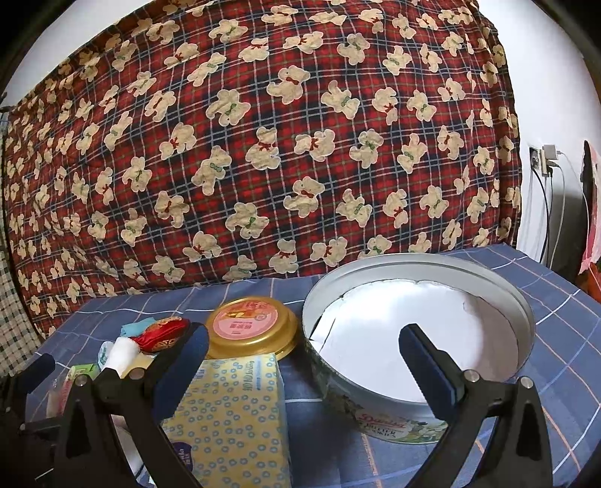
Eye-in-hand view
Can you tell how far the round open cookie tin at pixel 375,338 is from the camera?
Around 25.4 cm
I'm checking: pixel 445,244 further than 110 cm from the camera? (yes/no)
No
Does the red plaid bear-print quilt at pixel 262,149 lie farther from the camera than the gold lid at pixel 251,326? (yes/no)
Yes
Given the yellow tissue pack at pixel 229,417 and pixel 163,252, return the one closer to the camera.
The yellow tissue pack at pixel 229,417
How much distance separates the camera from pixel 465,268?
Around 28.3 cm
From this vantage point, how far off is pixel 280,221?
Around 41.4 cm
